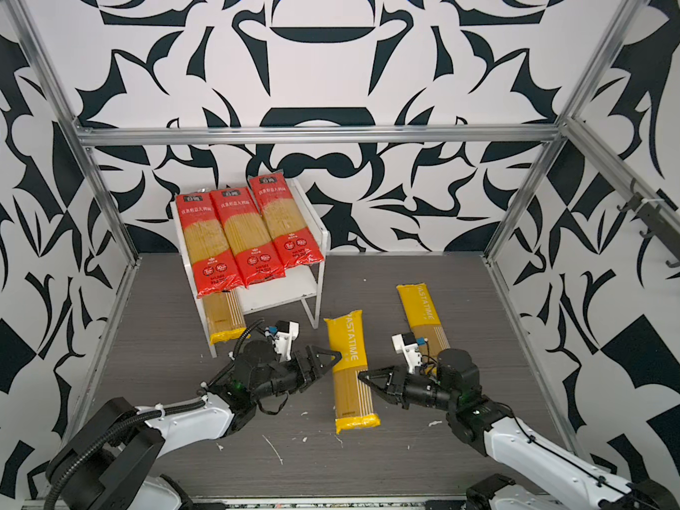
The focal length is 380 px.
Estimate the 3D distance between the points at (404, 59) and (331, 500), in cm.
96.7
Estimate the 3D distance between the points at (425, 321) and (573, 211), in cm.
44.5
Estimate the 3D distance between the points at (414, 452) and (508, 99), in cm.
86.0
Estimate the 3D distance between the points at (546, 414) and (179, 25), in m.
1.200
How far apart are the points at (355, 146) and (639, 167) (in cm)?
60.3
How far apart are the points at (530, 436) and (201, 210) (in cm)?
72.1
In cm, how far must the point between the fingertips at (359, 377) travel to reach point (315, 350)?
12.0
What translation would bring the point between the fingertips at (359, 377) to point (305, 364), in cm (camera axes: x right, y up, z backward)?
-11.2, 3.8, 5.9
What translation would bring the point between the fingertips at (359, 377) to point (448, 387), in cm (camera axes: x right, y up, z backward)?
13.7, 1.0, 12.3
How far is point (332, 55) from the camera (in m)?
0.834
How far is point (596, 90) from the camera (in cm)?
86.3
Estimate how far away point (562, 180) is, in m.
1.023
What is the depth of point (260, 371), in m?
0.661
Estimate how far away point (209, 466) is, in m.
0.837
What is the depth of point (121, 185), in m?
1.087
